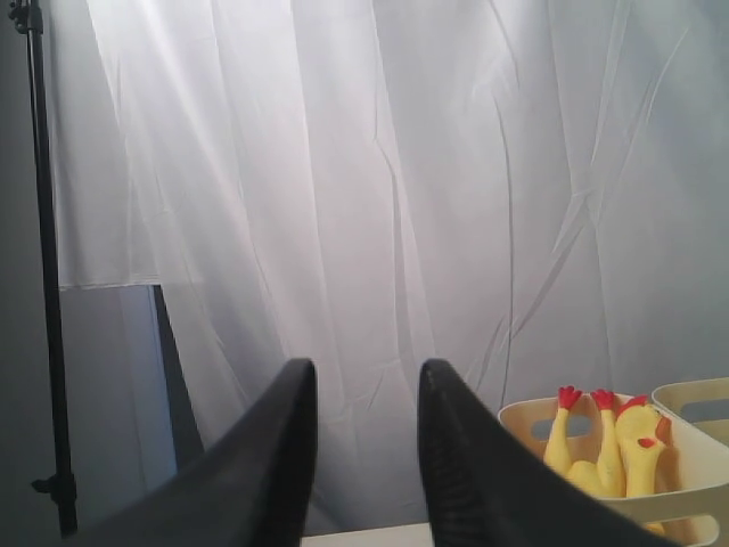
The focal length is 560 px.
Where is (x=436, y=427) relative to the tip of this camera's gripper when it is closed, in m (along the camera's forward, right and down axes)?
(-0.024, 0.011, -0.001)

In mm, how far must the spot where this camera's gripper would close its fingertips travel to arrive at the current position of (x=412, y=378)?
761

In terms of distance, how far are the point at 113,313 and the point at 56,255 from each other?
0.27m

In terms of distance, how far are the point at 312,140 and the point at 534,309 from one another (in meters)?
0.41

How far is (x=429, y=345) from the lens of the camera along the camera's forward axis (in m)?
0.85

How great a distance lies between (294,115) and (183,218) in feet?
0.81

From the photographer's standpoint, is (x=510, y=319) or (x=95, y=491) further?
(x=95, y=491)

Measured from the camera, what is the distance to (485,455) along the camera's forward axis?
0.08m

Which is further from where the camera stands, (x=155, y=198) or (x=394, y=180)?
(x=155, y=198)

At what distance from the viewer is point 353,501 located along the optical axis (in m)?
0.92

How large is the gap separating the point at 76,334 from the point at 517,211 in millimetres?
807

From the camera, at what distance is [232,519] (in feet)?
0.21

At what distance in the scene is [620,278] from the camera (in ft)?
2.66

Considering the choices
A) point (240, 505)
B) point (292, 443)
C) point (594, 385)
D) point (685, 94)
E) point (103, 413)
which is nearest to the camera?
point (240, 505)

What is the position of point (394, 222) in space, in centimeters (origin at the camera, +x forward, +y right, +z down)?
(82.1, 4.7, -3.6)

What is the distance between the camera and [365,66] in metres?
0.79

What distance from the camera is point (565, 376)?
0.84 metres

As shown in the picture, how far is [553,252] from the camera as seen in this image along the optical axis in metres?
0.81

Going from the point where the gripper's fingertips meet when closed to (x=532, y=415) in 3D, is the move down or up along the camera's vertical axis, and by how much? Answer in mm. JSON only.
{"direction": "down", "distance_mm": 177}

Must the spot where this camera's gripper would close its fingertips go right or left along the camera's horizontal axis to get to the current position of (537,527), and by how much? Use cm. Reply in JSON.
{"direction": "right", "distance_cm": 1.7}

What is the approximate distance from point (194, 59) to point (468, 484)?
2.815ft

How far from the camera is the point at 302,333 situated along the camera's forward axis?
34.28 inches

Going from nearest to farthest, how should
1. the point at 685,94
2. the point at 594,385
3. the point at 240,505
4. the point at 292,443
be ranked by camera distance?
the point at 240,505, the point at 292,443, the point at 685,94, the point at 594,385

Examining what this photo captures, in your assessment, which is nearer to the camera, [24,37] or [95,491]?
[24,37]

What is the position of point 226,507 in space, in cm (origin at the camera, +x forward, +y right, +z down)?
(6.6, -1.6, 3.0)

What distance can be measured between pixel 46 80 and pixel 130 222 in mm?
241

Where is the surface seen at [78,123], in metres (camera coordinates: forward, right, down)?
(0.873, -0.440, -0.190)
